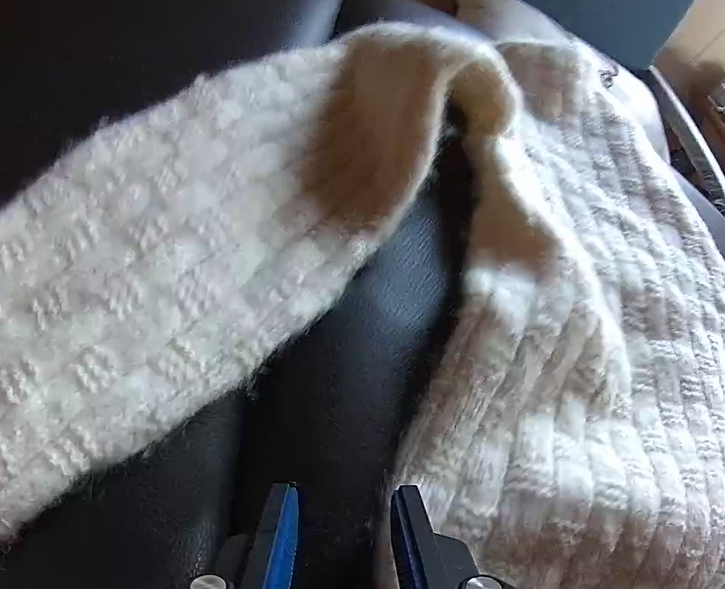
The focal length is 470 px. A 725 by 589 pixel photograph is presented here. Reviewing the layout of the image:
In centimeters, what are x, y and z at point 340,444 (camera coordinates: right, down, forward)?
(-0.7, 4.8, 14.5)

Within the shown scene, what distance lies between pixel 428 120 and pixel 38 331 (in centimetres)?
17.4

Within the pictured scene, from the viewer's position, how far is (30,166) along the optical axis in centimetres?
16.2

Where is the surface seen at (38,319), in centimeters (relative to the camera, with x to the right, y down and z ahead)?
(-10.0, 0.4, 12.0)

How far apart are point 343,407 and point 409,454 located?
2.7 centimetres

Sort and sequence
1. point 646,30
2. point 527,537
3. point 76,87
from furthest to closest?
1. point 646,30
2. point 76,87
3. point 527,537

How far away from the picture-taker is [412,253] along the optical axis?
0.630 ft

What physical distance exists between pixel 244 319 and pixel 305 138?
98 mm

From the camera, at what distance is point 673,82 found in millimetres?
1139

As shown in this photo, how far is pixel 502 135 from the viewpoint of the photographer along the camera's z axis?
239mm

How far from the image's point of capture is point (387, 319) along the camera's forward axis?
0.172m

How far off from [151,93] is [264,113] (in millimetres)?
64

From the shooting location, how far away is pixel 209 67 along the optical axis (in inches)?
9.11

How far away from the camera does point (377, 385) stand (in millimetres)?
158

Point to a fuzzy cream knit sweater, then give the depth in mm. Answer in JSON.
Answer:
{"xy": [604, 328], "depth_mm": 188}

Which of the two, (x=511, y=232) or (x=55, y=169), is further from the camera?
(x=511, y=232)

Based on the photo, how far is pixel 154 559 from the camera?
0.351 ft

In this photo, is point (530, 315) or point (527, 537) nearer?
point (527, 537)
